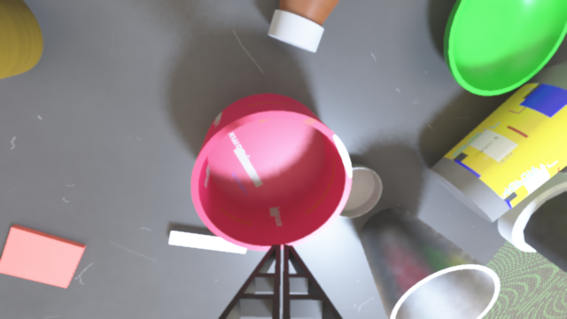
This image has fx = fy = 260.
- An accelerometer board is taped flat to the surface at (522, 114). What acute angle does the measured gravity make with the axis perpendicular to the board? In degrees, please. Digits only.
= 78
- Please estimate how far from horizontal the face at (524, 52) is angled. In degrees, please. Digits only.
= 49
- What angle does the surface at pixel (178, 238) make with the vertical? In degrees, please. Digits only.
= 90
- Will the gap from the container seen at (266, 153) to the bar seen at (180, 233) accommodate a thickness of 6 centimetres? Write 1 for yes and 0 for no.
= 0
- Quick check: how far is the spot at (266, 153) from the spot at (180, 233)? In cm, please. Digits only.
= 10
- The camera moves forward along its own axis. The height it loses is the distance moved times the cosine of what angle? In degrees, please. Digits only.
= 27
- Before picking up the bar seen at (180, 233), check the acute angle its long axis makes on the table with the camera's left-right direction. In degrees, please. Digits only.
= 18
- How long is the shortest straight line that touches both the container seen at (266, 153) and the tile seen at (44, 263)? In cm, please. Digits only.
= 12
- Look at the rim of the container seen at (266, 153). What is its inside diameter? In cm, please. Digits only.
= 9
